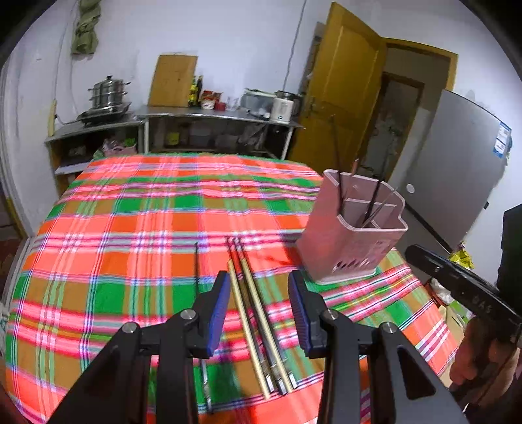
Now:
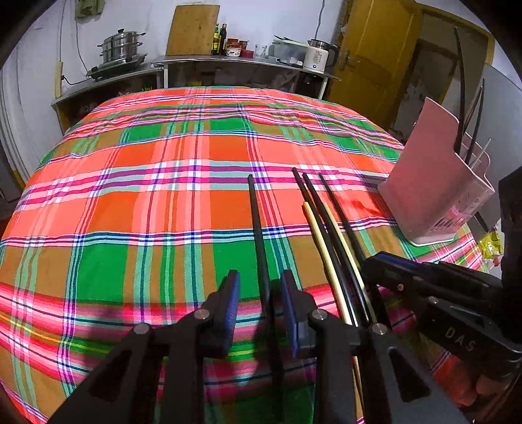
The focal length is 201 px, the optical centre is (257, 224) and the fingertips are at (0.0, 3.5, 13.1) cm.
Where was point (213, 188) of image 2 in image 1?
[173, 251]
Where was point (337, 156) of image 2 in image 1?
[265, 220]
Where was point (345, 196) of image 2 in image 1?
[261, 253]
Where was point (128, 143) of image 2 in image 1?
[119, 213]
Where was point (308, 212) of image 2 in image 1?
[229, 266]
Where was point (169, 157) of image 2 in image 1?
[147, 228]
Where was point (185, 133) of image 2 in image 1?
[157, 209]
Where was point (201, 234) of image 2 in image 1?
[165, 280]
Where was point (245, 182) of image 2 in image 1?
[193, 247]
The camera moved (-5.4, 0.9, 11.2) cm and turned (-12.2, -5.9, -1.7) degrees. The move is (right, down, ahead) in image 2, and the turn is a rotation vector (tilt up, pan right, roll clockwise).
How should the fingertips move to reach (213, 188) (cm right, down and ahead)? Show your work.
Match in image 1: (173, 251)
Lens distortion: too large to triangulate
Depth ≈ 17.0 cm
Right of the camera ≈ -3.9 cm
Down from the camera ≈ -3.1 cm
From the fingertips = (right, down, depth) - fingertips = (-3.9, -3.1, 17.0) - (0.0, 3.5, 13.1) = (-3.9, -6.6, 3.9) cm
Between the fingers? no
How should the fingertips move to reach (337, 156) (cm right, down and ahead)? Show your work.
Match in image 1: (265, 220)
Lens distortion: too large to triangulate
Depth ≈ 24.7 cm
Right of the camera ≈ 10.8 cm
Down from the camera ≈ -9.2 cm
From the fingertips = (right, down, depth) - fingertips = (10.8, -9.2, 24.7) - (0.0, 3.5, 13.1) = (10.8, -12.7, 11.6) cm
Between the fingers? no
